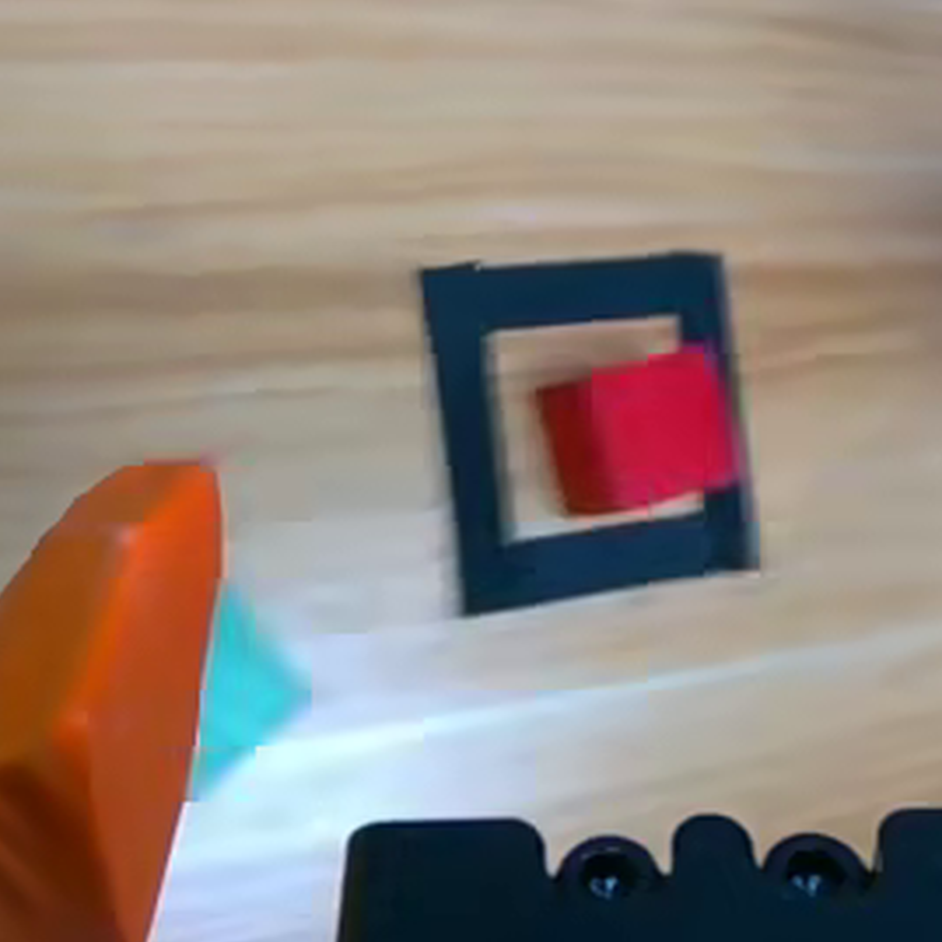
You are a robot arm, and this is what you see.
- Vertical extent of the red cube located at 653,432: 4 centimetres
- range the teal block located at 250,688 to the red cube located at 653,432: 13 centimetres
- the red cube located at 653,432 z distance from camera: 38 centimetres
